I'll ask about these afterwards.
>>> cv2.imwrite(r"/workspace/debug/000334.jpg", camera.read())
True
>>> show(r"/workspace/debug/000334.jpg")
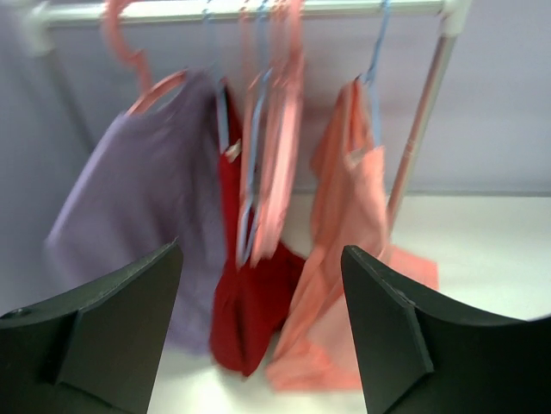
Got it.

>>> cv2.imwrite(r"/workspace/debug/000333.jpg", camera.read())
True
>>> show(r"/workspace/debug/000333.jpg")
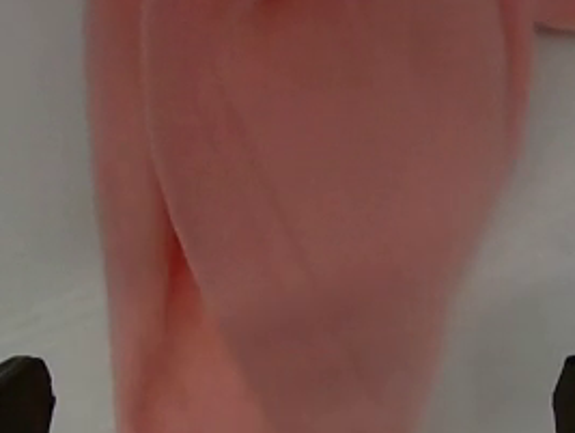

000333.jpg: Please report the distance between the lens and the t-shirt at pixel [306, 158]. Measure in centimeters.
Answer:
21.1
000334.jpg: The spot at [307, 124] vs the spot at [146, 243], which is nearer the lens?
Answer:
spot at [146, 243]
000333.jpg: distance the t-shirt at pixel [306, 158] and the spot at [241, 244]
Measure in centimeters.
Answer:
2.7
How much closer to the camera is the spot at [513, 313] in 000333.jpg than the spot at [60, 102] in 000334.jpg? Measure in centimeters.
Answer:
20.1
